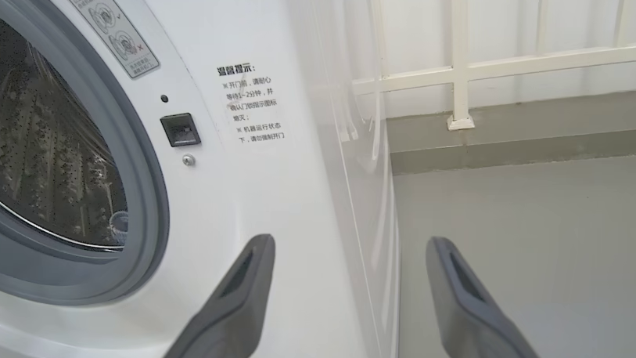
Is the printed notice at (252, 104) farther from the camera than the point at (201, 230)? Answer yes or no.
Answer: no
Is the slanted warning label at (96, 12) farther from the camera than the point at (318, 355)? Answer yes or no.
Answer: no
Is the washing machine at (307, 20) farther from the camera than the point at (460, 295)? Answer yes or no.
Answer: yes
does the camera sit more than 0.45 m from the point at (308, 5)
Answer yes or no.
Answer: no
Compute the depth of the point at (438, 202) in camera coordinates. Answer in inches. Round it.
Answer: The point at (438, 202) sits about 35 in away.
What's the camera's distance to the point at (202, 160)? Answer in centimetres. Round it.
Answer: The point at (202, 160) sits about 26 cm away.
